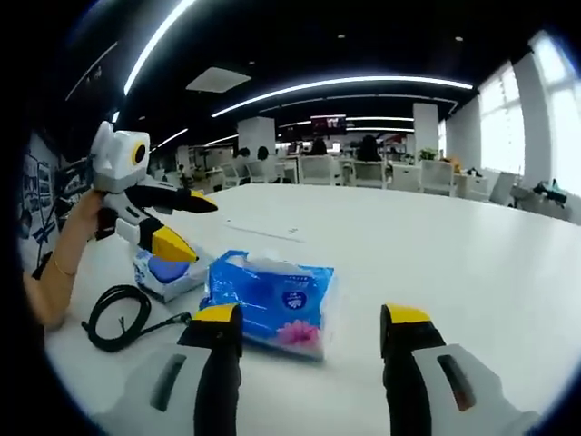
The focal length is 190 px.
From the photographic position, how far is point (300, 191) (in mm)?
846

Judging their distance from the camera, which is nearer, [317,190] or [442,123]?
[317,190]

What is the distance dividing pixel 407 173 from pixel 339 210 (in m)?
2.843

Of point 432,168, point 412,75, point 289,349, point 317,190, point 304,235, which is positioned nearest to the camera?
point 289,349

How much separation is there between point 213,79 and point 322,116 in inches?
89.65

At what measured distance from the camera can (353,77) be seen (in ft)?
10.282

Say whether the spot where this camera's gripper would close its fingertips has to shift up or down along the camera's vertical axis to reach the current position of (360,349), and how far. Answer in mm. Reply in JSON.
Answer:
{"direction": "down", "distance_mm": 59}

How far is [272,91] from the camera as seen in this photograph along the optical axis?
3.559 meters

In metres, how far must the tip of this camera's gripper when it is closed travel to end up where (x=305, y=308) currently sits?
0.022

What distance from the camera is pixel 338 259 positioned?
29.9 centimetres

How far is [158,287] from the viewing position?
0.200m

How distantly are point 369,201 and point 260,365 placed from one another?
1.948ft

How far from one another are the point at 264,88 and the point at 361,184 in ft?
10.296

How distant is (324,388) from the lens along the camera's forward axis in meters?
0.109

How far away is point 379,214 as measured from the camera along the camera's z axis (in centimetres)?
49.2

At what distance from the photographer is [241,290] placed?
159mm

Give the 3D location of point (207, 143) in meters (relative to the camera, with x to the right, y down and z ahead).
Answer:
(-3.051, -2.459, 4.970)

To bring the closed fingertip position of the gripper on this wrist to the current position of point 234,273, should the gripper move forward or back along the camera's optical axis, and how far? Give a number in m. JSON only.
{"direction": "forward", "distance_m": 0.044}

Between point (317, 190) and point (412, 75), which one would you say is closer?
point (317, 190)

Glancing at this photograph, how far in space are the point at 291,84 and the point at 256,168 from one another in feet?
7.021

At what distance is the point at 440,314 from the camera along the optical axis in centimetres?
16.0

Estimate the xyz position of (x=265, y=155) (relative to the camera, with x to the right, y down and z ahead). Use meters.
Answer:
(-0.787, -1.283, 3.448)

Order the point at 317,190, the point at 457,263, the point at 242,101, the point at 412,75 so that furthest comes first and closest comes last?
the point at 242,101
the point at 412,75
the point at 317,190
the point at 457,263

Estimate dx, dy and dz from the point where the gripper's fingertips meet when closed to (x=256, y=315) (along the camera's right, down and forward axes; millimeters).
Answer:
(-53, 21, 15)

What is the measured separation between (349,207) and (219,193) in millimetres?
691

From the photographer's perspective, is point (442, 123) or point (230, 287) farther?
point (442, 123)

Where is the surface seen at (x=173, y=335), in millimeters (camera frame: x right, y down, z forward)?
(-145, 122, 145)
